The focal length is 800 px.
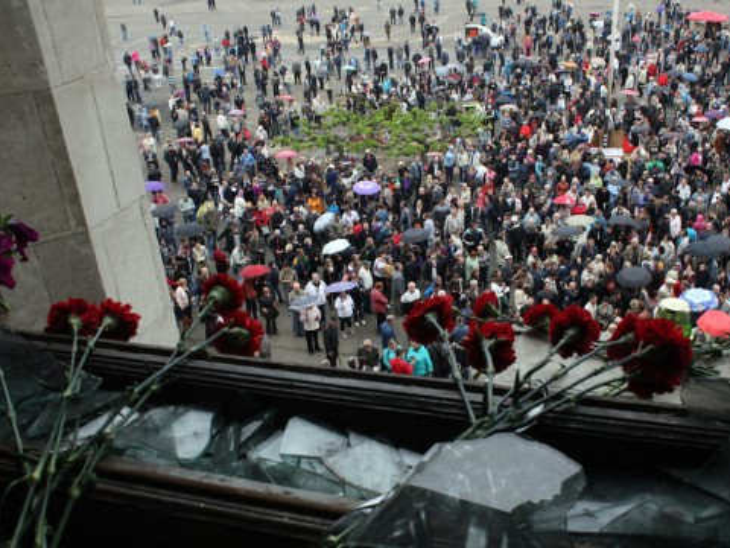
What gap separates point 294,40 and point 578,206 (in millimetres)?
34717

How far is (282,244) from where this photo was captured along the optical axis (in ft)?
68.5

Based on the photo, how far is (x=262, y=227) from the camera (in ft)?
75.3

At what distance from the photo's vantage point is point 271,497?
9.47ft

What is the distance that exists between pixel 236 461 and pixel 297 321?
14.6 meters

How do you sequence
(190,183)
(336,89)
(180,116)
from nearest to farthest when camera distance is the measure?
(190,183) → (180,116) → (336,89)

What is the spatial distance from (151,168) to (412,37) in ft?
88.1

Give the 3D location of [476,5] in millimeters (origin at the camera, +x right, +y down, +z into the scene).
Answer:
(7648, -18367, 54613)

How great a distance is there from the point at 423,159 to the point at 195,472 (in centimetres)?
2592

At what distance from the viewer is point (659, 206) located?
69.3 ft

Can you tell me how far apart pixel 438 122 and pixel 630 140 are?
7.40 meters

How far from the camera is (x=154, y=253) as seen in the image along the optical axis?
993 cm

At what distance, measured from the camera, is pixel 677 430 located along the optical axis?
302 cm

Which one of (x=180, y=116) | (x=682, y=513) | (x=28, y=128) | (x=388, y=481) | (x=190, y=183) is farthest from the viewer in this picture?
(x=180, y=116)

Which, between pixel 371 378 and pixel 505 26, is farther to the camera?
pixel 505 26

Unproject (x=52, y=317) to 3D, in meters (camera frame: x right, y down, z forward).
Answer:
(-1.64, 0.23, 4.33)

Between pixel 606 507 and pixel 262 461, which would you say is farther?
pixel 262 461

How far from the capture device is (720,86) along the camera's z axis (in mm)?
35797

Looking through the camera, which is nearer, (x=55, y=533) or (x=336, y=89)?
(x=55, y=533)

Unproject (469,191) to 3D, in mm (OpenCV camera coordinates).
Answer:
(3094, -2462, 23718)

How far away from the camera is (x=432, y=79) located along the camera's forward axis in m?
40.0

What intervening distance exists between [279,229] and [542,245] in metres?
7.70

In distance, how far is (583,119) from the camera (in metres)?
31.7
